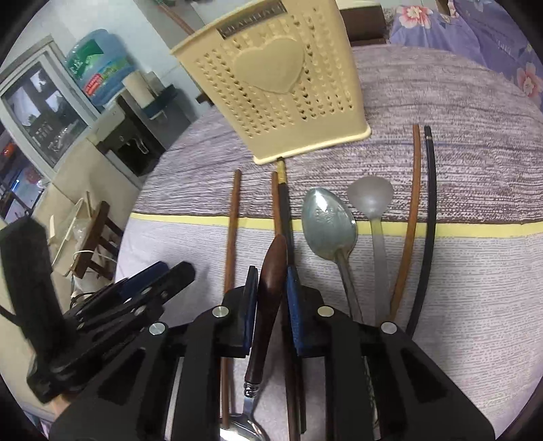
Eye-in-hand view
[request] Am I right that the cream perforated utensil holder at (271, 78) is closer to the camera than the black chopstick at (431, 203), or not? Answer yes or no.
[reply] No.
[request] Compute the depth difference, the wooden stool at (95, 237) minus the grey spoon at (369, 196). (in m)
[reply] 0.268 metres.
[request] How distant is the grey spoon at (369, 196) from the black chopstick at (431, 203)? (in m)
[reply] 0.049 metres.
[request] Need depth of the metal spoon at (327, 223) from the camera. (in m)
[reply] 0.135 metres.
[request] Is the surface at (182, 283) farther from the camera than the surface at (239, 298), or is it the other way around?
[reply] The surface at (182, 283).
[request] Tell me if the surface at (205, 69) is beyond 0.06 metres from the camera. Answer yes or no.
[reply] Yes.
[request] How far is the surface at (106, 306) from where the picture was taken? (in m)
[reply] 0.130 metres.
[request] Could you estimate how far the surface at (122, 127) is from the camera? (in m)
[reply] 0.668 metres.
